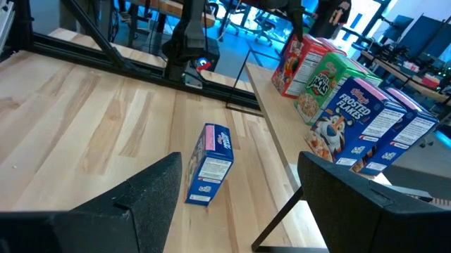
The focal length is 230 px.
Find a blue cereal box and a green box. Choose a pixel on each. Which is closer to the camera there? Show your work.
Blue cereal box: pixel (362, 113), depth ≈ 29.2 cm
Green box: pixel (335, 69), depth ≈ 38.7 cm
Compare the depths: 29.2 < 38.7
Closer: blue cereal box
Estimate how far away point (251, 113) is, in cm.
69.4
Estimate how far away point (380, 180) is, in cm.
36.0
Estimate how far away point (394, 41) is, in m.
3.574
